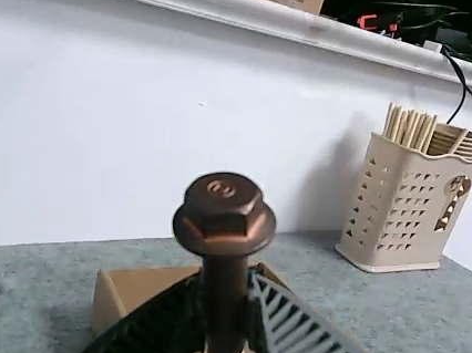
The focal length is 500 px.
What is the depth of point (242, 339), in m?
0.12
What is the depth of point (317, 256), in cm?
65.6
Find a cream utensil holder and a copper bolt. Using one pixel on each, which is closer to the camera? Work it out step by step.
Cream utensil holder: at (410, 204), depth ≈ 62.3 cm
Copper bolt: at (224, 218), depth ≈ 9.6 cm
Depths: 9.6 < 62.3
Closer to the camera: copper bolt
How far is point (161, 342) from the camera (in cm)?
10.6
